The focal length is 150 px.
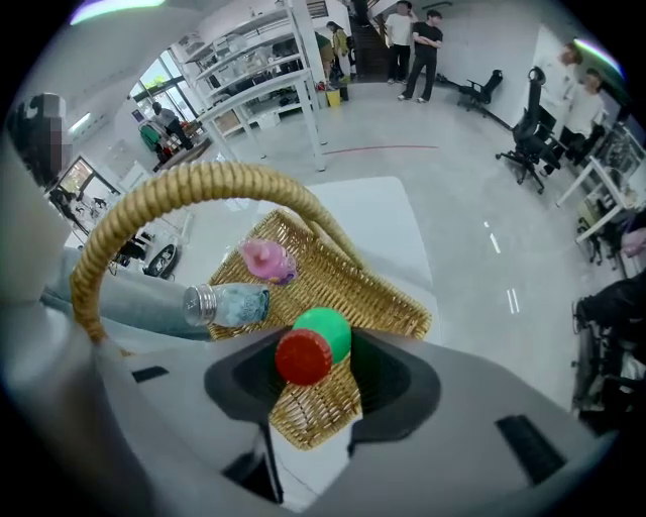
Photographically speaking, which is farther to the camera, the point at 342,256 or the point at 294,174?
the point at 294,174

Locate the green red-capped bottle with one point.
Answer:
(325, 333)

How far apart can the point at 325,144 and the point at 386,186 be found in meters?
1.36

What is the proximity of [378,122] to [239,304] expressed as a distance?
7.544 ft

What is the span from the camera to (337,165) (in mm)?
1206

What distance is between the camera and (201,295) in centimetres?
9.1

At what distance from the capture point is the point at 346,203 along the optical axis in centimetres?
44.2

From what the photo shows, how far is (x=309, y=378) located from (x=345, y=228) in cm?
37.0

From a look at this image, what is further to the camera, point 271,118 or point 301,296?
point 271,118

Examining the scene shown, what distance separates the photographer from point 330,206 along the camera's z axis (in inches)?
17.71

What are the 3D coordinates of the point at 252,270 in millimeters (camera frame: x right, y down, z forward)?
(-62, 13, 126)

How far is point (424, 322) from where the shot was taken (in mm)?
96

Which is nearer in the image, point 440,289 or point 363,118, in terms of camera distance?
point 440,289

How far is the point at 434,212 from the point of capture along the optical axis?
2.777 ft

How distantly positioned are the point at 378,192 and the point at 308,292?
410 mm

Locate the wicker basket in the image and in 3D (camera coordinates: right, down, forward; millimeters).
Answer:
(338, 275), at (15, 20, 150)

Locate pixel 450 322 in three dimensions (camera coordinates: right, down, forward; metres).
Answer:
(0.634, 0.336, 0.588)

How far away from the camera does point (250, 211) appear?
3.858 feet

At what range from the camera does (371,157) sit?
1.18 metres
